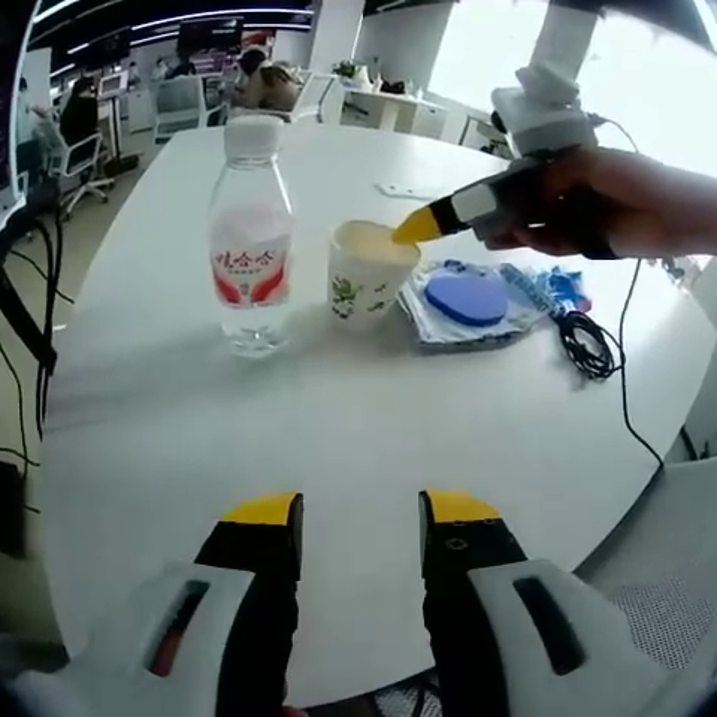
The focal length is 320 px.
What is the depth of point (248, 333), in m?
0.217
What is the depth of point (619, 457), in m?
0.247
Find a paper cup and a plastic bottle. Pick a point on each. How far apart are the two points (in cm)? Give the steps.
Paper cup: at (371, 268), depth ≈ 21.6 cm
Plastic bottle: at (251, 212), depth ≈ 14.8 cm
Gap across the image ≈ 6.7 cm
Depth gap = 21.6 − 14.8 = 6.8 cm
Distance = √(gap across the image² + depth gap²) = √(6.7² + 6.8²) = 9.5 cm
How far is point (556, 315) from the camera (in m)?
0.358
